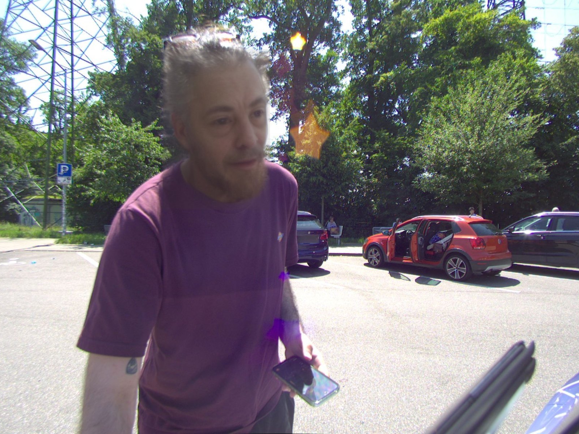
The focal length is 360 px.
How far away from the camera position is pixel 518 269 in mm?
9675

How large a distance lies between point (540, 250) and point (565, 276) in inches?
33.4

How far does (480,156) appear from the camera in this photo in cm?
1583

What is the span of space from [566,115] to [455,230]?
17.8 meters

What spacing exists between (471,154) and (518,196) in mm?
3327

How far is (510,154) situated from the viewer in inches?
589

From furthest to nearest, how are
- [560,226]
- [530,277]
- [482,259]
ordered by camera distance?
1. [560,226]
2. [530,277]
3. [482,259]

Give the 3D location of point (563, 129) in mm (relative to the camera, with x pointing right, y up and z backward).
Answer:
(17034, 4932, -20606)

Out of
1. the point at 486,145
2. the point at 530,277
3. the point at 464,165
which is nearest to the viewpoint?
the point at 530,277

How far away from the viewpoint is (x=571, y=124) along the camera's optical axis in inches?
814

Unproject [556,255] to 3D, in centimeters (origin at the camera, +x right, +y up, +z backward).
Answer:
(721, -95, -897)

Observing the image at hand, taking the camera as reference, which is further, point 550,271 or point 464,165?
point 464,165

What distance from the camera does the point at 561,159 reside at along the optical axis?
62.8 feet

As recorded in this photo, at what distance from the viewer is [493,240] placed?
795 centimetres

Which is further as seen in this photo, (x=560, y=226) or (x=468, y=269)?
(x=560, y=226)

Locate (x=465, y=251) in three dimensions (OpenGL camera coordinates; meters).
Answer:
(4.41, -0.75, -8.15)

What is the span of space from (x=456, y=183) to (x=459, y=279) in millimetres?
10676

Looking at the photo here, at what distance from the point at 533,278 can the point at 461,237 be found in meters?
2.02

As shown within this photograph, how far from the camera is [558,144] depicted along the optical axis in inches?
769

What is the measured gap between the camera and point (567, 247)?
8.76m

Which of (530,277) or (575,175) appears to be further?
(575,175)

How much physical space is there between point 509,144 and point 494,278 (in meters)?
9.81

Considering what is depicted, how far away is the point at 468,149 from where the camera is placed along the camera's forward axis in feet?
54.5
